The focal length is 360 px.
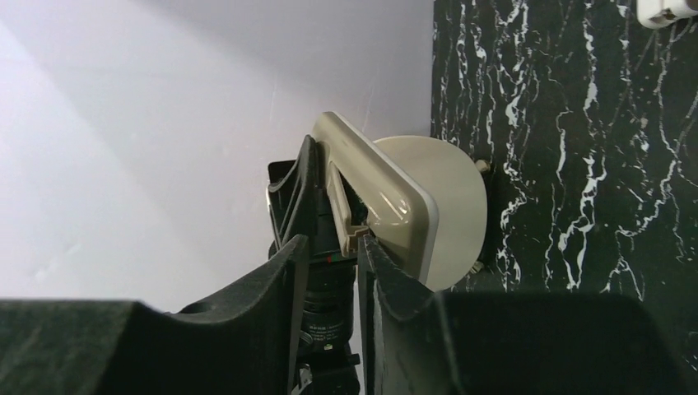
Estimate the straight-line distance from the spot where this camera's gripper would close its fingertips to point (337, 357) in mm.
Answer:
212

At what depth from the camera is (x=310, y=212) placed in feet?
0.73

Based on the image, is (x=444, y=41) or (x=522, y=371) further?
(x=444, y=41)

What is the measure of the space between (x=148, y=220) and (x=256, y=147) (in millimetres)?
237

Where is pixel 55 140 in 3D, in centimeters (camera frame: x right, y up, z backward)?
(-50.7, 10.5, -60.9)

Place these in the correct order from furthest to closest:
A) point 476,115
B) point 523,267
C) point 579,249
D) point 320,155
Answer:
point 476,115 → point 523,267 → point 579,249 → point 320,155

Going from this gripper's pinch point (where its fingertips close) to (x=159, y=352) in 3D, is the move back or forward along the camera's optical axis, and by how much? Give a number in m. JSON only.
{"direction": "back", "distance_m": 0.107}

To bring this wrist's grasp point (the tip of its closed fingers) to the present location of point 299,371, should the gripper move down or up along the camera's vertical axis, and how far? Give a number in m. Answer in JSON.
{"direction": "down", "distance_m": 0.136}

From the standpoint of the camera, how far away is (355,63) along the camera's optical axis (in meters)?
0.73

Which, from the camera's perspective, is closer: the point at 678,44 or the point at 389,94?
the point at 678,44

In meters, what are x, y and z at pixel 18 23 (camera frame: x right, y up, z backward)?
(-0.550, 0.295, -0.589)

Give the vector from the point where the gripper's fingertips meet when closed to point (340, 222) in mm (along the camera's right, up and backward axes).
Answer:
(3, 7, -30)

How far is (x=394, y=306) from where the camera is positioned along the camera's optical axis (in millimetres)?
74

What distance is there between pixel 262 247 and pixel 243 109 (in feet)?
0.88

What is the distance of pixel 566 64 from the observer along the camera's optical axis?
1.335 feet

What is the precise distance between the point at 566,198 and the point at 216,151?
57.3cm

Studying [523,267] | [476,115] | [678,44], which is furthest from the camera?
[476,115]

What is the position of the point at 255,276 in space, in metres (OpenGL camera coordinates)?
(-0.025, -0.020, -0.096)

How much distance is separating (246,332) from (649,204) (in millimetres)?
379

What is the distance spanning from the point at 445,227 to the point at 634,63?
0.27 metres

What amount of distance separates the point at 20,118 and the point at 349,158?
705mm

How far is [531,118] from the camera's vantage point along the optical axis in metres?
0.46

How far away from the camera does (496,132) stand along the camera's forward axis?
0.53m

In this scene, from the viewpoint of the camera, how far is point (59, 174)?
0.61m

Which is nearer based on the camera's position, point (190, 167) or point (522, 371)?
point (522, 371)

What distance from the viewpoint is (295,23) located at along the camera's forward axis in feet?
2.28

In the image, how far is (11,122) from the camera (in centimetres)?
59.3
